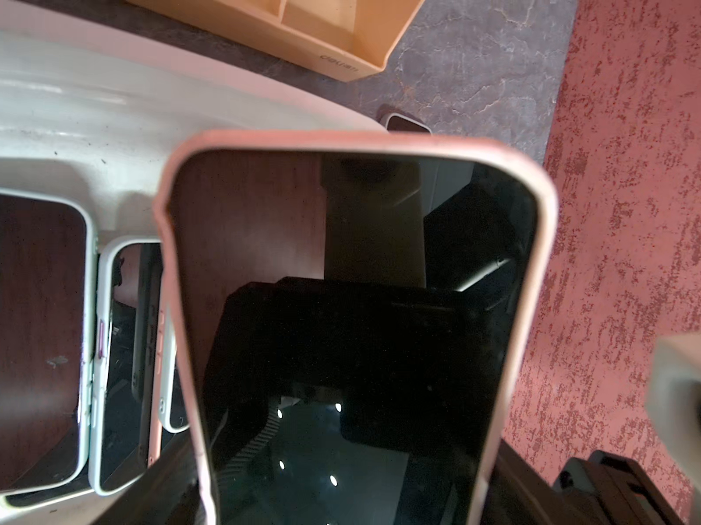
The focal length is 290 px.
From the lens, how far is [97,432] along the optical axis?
0.539 feet

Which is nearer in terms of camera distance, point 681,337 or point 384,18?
point 681,337

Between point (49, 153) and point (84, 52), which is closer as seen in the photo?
point (84, 52)

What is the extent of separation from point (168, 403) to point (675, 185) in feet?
2.216

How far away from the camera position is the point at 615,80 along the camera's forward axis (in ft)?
1.611

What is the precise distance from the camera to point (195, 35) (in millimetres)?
175

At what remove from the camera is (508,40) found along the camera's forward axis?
1.245 ft

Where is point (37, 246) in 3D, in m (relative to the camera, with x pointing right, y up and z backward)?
(-0.154, 0.007, -0.136)

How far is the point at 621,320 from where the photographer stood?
0.511 meters

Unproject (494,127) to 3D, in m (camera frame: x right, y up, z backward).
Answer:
(0.193, 0.170, -0.405)

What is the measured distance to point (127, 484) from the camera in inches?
7.11

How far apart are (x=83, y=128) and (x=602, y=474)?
289 mm

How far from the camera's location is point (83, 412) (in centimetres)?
15.9

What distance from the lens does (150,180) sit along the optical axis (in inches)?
6.95

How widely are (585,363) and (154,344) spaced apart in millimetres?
675

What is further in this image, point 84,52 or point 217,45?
point 217,45

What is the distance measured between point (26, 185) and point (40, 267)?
42mm
